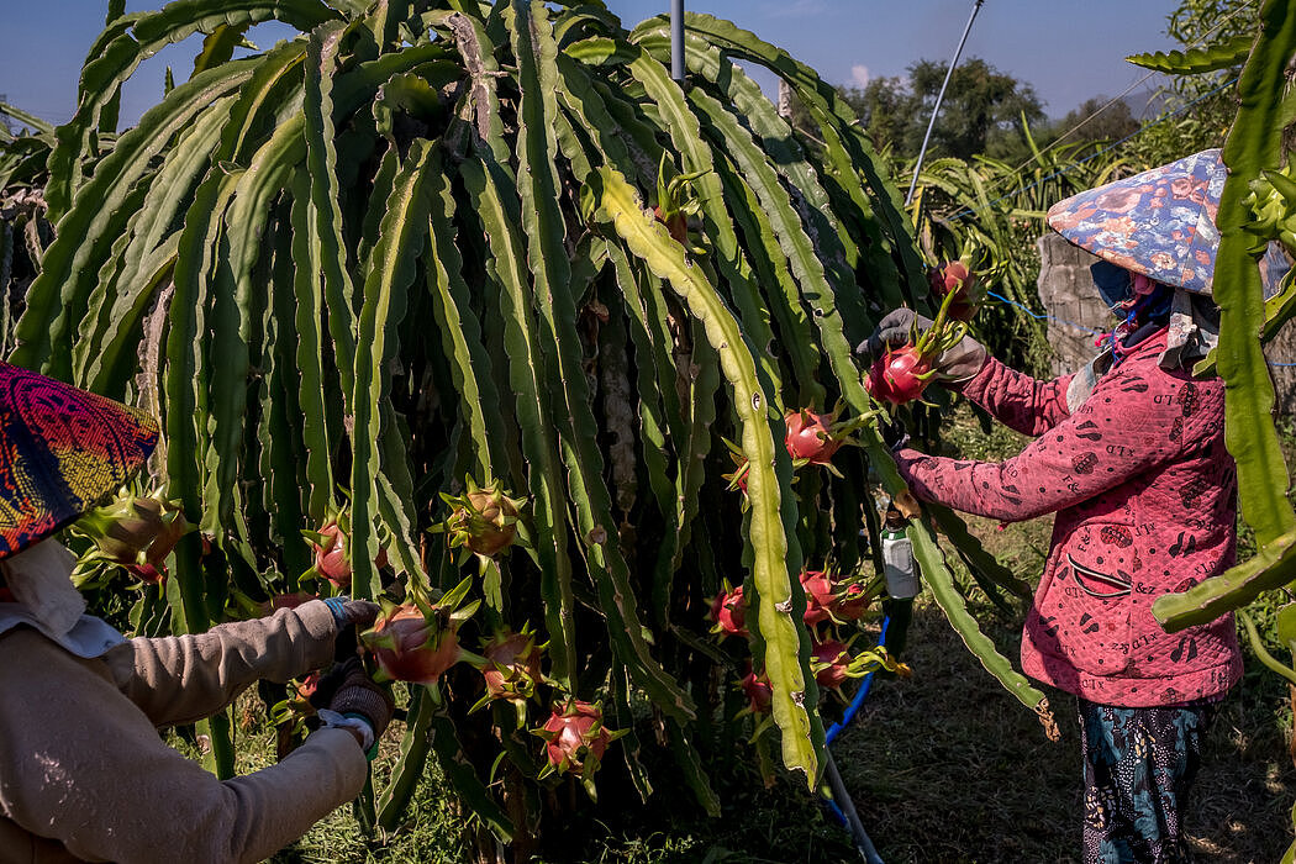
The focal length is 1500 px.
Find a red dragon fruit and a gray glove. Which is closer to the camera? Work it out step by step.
Red dragon fruit: pixel (913, 361), depth: about 276.0 cm
Gray glove: pixel (944, 361), depth: about 319.4 cm
Depths: 276.0 < 319.4
Closer to the camera: red dragon fruit
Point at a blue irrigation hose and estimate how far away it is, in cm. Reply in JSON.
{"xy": [858, 695], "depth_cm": 373.4}
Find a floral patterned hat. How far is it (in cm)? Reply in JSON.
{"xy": [1152, 221], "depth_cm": 300.5}
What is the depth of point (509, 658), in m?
2.616
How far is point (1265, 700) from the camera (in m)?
4.725
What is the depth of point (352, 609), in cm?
253.0
